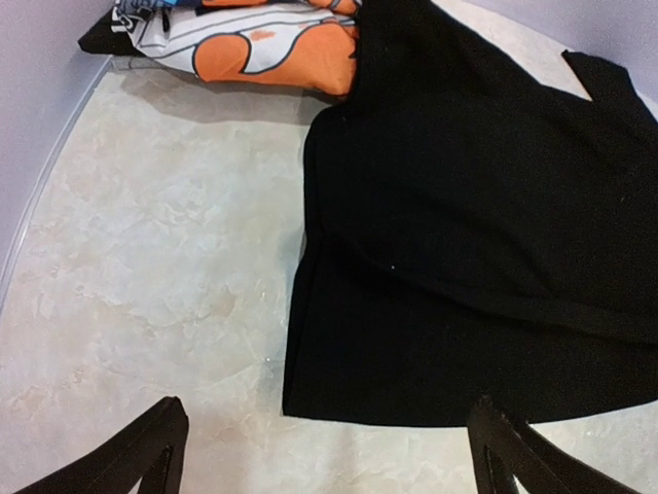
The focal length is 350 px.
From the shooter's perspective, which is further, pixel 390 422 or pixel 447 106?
pixel 447 106

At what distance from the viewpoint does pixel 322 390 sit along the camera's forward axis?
0.661 ft

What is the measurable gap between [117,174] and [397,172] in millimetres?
218

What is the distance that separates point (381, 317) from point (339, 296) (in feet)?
0.100

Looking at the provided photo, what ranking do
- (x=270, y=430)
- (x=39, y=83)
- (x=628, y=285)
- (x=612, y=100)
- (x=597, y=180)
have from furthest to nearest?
(x=612, y=100)
(x=597, y=180)
(x=628, y=285)
(x=39, y=83)
(x=270, y=430)

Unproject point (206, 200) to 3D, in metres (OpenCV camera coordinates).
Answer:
(-0.086, -0.029, 0.238)

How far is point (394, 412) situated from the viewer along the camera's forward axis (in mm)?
202

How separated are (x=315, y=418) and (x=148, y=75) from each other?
0.318 m

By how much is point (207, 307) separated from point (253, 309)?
30 mm

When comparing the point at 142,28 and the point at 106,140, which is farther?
the point at 106,140

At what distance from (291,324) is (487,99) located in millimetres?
289

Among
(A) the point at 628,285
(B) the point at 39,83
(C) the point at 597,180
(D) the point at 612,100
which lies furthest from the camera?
(D) the point at 612,100

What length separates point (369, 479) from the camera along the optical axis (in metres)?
0.185

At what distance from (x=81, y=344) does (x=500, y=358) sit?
0.954 ft

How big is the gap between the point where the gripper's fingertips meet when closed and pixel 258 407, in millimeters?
120

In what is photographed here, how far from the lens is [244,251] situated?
22.9 centimetres

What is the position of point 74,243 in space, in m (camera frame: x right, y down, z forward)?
(-0.185, 0.001, 0.212)

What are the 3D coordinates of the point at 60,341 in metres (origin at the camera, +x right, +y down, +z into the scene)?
(-0.183, 0.068, 0.186)

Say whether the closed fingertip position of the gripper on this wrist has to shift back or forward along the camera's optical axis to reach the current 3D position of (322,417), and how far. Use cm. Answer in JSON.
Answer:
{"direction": "forward", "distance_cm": 10.3}

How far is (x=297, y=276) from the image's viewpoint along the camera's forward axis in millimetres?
226

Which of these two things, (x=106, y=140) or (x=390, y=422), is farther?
(x=106, y=140)

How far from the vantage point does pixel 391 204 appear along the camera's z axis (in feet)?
0.827

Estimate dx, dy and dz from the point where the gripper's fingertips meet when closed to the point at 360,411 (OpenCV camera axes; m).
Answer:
(0.021, 0.052, 0.107)

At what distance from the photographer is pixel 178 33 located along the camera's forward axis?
0.665 ft

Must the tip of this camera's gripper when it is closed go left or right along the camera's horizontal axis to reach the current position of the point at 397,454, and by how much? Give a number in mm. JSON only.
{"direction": "right", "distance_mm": 45}

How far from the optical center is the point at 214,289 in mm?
217

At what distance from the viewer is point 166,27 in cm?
20.9
